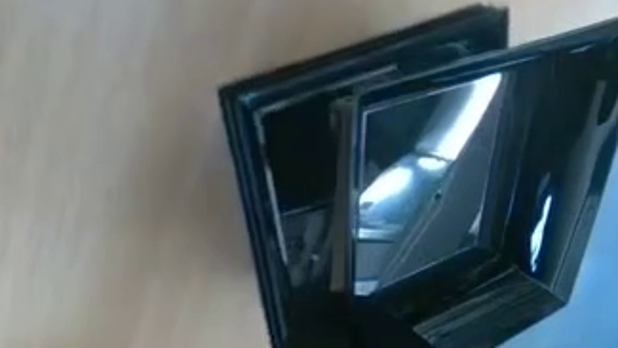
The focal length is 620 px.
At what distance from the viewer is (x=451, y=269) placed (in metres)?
0.151

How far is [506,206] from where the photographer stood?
0.155 metres

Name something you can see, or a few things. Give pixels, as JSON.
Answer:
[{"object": "small square plate", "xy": [466, 168]}, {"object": "larger raised-rim square", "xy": [267, 196]}]

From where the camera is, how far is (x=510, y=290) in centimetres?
15.0

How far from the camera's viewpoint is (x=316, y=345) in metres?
0.080

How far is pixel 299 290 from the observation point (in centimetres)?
13.0

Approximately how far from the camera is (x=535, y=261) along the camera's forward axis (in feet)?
0.501

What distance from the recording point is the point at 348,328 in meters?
0.086
